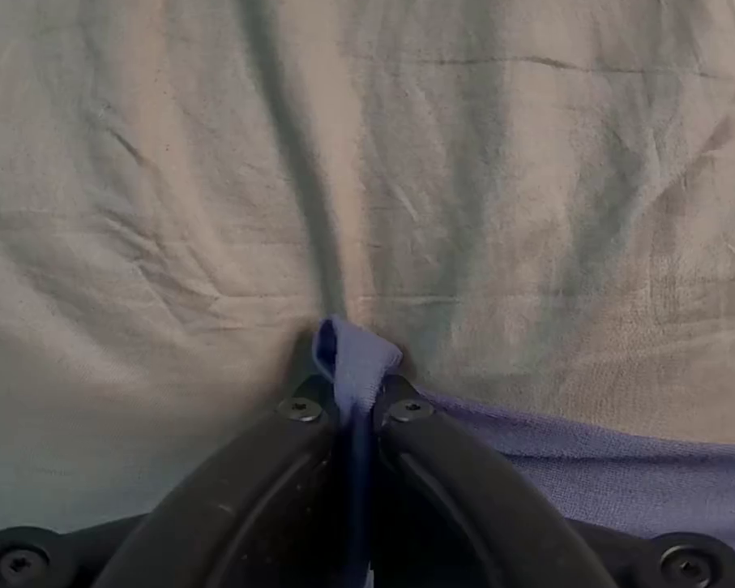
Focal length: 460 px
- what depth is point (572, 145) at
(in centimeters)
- approximately 10.8 centimeters
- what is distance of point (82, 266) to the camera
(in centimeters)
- approximately 10.4 centimeters
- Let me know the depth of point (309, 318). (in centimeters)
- approximately 11.5 centimeters
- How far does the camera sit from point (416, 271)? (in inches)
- approximately 4.5 inches
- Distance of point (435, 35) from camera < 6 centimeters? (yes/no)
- no
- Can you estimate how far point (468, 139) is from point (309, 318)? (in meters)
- approximately 0.059 meters
